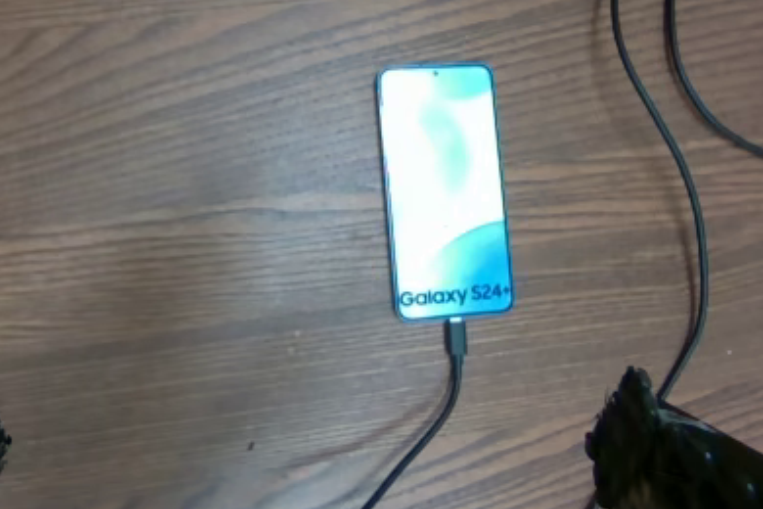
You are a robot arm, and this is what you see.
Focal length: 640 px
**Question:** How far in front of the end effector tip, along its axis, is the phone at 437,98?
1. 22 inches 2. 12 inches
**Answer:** 2

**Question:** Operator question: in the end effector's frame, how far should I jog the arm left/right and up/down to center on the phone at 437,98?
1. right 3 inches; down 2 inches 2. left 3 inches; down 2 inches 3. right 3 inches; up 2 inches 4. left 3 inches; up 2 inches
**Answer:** 1

